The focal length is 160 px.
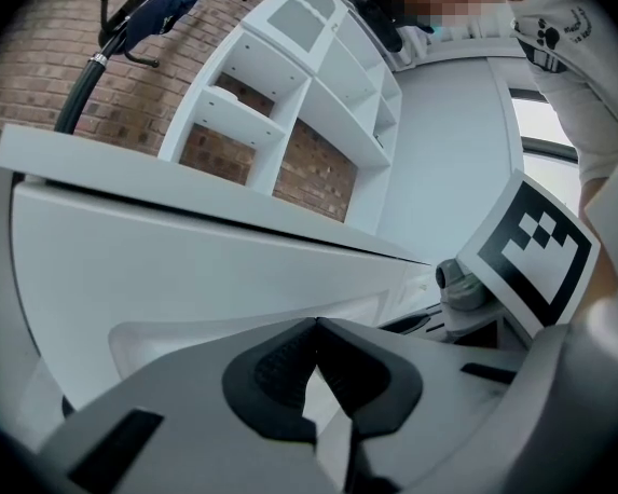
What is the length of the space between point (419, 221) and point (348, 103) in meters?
0.908

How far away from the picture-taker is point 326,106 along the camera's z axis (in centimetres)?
54.8

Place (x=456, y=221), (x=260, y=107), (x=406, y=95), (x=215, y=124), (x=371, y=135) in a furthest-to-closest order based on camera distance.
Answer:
(x=406, y=95)
(x=456, y=221)
(x=371, y=135)
(x=260, y=107)
(x=215, y=124)

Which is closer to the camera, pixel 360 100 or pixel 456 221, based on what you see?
pixel 360 100

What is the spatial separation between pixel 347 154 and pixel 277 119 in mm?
575

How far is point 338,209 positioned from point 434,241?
69.7cm

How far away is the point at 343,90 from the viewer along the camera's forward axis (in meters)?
0.701

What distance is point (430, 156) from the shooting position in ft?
3.115

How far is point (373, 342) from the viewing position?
0.230 ft

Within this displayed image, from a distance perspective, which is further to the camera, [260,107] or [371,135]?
[371,135]

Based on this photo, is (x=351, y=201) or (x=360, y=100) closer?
(x=360, y=100)

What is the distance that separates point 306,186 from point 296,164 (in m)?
0.137

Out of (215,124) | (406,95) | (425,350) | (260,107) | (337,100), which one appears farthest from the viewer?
(406,95)

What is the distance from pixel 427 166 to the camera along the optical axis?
0.970 metres

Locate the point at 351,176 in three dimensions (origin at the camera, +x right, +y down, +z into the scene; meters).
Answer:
(0.304, -0.514, 1.111)

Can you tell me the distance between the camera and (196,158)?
518 millimetres

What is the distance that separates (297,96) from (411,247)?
1101mm

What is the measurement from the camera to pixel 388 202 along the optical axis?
1.177m

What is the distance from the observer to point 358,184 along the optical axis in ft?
3.453

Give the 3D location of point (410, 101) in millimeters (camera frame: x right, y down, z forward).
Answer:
(921, -1324, 1032)

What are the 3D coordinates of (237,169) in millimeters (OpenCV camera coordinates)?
(-308, -328, 634)

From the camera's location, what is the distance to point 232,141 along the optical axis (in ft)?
1.908

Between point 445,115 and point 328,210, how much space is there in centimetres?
127.2
